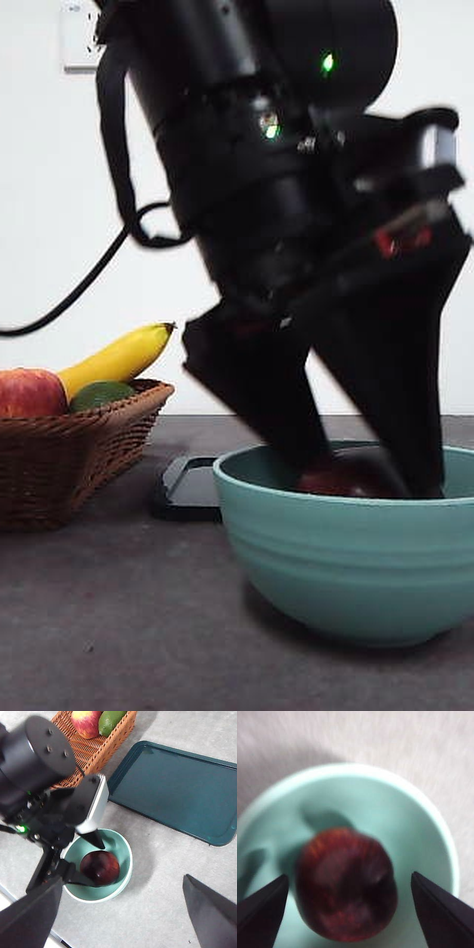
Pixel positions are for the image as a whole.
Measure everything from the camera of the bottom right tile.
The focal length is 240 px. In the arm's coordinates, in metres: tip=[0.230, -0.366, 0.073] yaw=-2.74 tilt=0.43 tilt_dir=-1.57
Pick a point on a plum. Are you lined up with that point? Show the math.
Plum: pixel (346, 891)
Going straight down, the gripper lands at: (352, 880)
Offset right in the picture ≈ -0.006 m
Offset up in the picture ≈ -0.001 m
Picture right, in the arm's axes = (cos(yaw), sin(yaw)) = (cos(-2.74), sin(-2.74)) = (-0.920, -0.391)
Picture up, in the arm's axes = (-sin(yaw), cos(yaw)) = (0.391, -0.920)
Move = offset right × picture right + offset up × picture up = -0.006 × (-0.920, -0.391) + (-0.001) × (0.391, -0.920) = (0.005, 0.003) m
Target = tip + move = (0.230, -0.366) + (0.005, 0.003) = (0.235, -0.363) m
Distance to move = √(0.005² + 0.003²) = 0.006 m
Lined up (within 0.02 m)? 0.006 < 0.02, so yes
